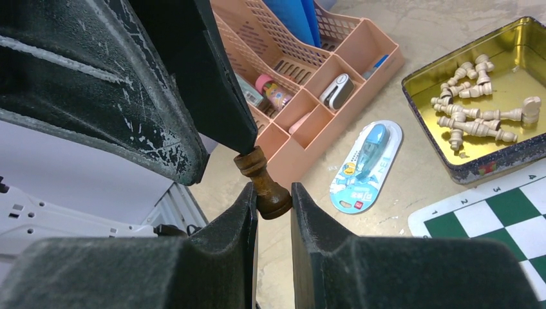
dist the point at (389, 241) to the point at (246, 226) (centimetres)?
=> 6.3 centimetres
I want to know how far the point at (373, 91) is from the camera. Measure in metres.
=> 0.497 metres
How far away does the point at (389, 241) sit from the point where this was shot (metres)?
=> 0.034 metres
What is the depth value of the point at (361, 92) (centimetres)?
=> 48.4 centimetres
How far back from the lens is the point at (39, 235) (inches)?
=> 12.2 inches
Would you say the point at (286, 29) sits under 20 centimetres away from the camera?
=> No
